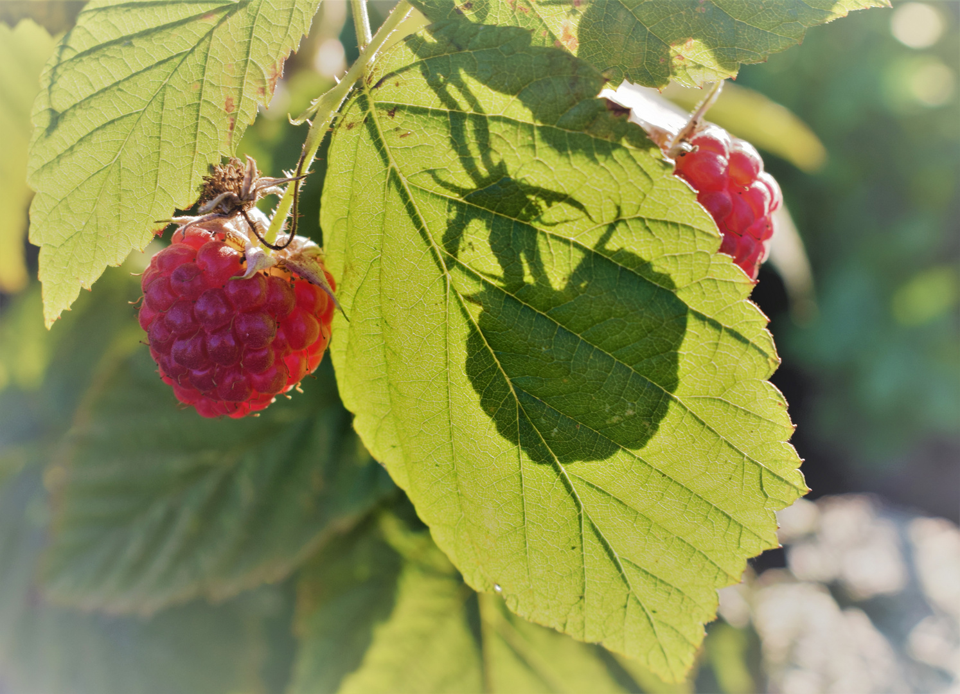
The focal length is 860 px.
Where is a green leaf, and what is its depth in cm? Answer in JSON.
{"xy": [552, 342], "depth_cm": 8.3}
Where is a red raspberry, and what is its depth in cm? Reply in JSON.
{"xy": [229, 326], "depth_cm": 9.2}
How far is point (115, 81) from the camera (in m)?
0.082
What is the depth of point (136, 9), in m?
0.084
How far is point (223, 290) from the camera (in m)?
0.090
